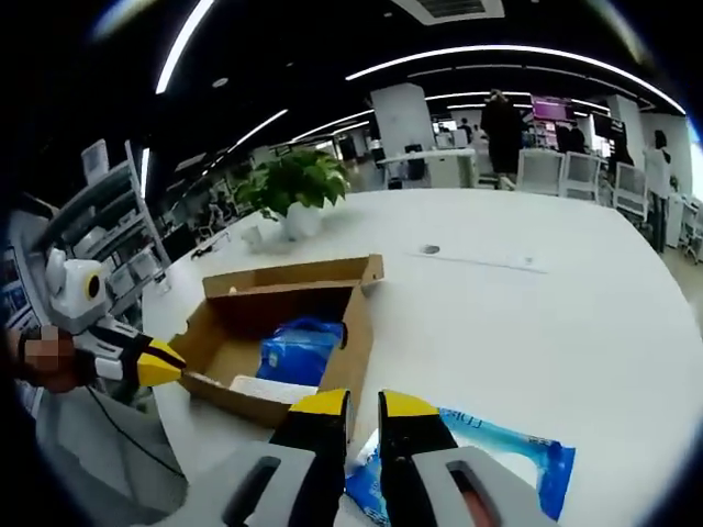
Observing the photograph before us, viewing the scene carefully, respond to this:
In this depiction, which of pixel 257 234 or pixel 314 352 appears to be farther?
pixel 257 234

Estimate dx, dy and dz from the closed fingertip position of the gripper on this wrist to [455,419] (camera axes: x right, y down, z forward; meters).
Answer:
(0.065, 0.058, 0.028)

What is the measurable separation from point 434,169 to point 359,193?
2090 mm

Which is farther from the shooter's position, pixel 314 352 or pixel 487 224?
pixel 487 224

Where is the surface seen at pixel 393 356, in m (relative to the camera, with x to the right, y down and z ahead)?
(0.040, 0.093, 0.278)

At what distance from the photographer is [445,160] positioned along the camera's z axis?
2577 mm

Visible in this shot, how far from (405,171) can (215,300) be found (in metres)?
4.61

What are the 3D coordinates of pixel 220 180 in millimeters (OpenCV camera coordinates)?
(-3814, -2733, 4972)

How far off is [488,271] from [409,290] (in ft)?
0.49

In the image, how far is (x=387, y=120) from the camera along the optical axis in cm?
454.0

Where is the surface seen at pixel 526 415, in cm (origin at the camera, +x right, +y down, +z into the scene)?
(16.4, 13.3, 15.9)

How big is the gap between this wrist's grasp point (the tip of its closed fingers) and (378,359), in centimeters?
15.8

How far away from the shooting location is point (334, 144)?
210.58 inches

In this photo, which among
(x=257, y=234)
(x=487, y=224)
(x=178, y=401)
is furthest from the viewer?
(x=257, y=234)

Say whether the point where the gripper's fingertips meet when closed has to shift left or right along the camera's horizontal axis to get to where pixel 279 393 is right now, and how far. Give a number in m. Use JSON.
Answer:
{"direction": "left", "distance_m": 0.088}

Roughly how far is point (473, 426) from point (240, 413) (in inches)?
10.24

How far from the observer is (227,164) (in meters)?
4.94

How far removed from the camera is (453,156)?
249.8 centimetres

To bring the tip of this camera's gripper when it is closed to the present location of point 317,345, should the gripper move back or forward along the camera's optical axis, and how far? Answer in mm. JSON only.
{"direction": "forward", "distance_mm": 109}

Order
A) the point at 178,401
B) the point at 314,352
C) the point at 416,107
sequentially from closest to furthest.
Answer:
1. the point at 314,352
2. the point at 178,401
3. the point at 416,107

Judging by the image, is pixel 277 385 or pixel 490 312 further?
pixel 490 312

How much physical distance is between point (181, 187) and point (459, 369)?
694.1 centimetres

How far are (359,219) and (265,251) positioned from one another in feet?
1.14

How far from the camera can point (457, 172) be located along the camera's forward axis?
8.529 feet

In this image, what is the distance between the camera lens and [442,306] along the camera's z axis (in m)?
0.33

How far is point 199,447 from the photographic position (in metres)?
0.19

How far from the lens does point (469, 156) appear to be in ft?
8.70
